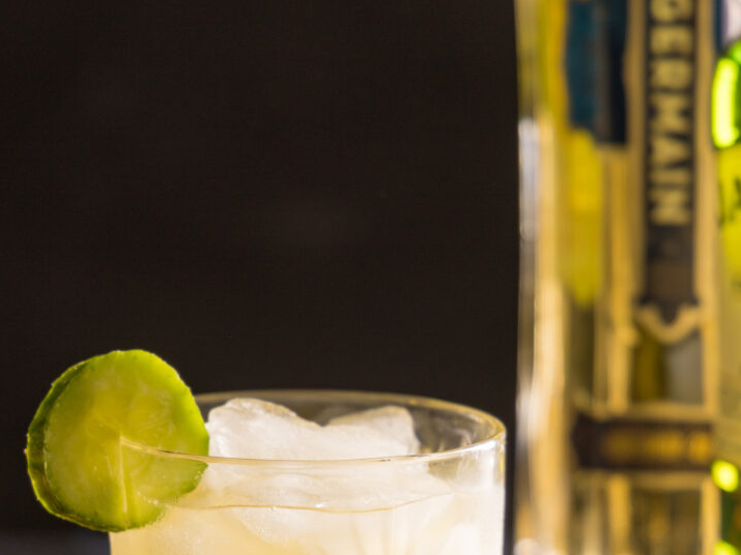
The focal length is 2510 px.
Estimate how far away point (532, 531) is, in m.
0.715
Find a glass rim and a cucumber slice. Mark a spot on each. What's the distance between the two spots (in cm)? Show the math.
Glass rim: pixel (342, 398), depth ≈ 58.2 cm
Cucumber slice: pixel (103, 433), depth ≈ 52.9 cm
Offset in the image plane ≈ 4.9 cm
Depth offset = 58.2 - 52.9 = 5.3 cm
Distance = √(offset in the image plane² + depth offset²) = √(4.9² + 5.3²) = 7.2 cm
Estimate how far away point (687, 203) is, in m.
0.685
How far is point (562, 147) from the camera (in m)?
0.693
